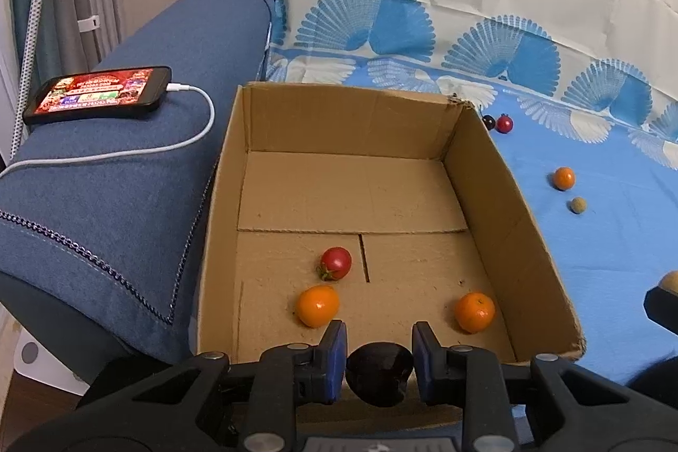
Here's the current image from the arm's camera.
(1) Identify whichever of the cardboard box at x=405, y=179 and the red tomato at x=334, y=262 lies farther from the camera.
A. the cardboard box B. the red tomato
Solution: A
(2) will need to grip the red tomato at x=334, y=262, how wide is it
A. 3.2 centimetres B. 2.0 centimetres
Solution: A
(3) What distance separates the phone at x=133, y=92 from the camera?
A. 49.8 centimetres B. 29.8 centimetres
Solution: B
